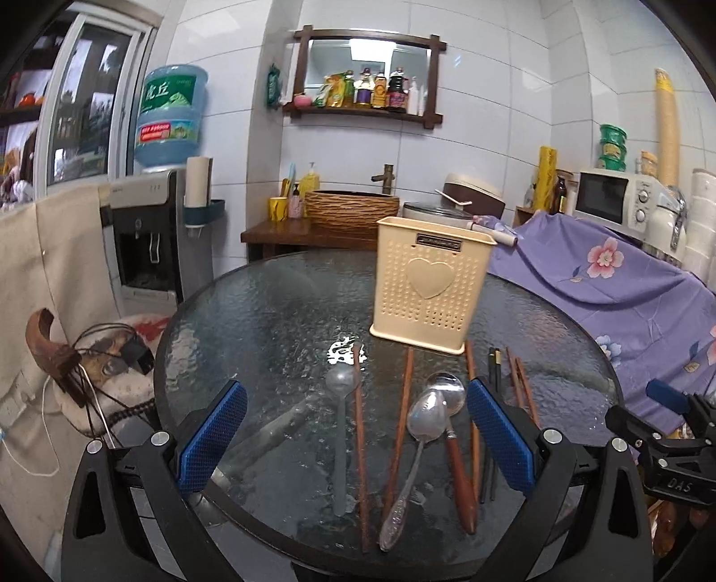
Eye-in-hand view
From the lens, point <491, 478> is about seven inches away.
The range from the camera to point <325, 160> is forty-nine inches.
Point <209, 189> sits thirty inches from the camera.
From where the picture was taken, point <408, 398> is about ten inches away.
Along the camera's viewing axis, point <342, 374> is eleven inches out.
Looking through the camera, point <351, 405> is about ten inches away.
